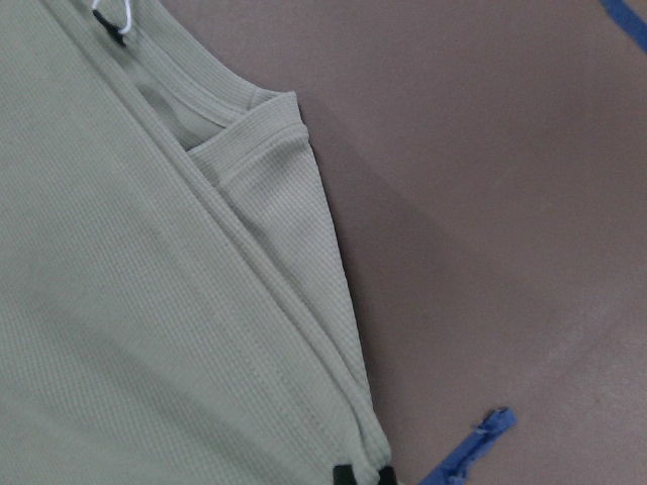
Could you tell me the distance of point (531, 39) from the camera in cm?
22.5

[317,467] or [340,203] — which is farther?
[340,203]

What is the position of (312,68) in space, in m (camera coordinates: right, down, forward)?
(-0.006, -0.085, 0.229)

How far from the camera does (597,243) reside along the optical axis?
0.719ft

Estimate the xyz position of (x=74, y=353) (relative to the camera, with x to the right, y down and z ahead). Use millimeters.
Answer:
(-119, 53, 221)

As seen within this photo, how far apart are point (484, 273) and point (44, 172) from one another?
0.22 m

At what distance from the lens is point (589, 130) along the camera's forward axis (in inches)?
8.73

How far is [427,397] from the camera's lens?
0.717 feet

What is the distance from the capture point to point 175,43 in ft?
0.76

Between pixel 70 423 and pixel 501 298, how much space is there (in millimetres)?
211

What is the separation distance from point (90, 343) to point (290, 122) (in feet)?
0.46

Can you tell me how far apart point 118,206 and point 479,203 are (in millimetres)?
172

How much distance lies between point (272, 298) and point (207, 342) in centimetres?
3.5

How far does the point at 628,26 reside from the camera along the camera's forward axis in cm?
22.3

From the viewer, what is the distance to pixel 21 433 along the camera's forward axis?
0.22 m

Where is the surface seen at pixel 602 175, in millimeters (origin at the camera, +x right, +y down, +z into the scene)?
(131, -31, 221)

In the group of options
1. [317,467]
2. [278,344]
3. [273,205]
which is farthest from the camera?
[273,205]

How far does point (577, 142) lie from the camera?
222 millimetres

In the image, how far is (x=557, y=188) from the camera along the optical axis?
0.726 feet

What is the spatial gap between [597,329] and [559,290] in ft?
0.08

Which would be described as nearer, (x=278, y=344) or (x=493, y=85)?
(x=278, y=344)

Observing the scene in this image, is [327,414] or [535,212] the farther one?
[535,212]

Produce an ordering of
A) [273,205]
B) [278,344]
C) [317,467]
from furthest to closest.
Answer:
[273,205], [278,344], [317,467]
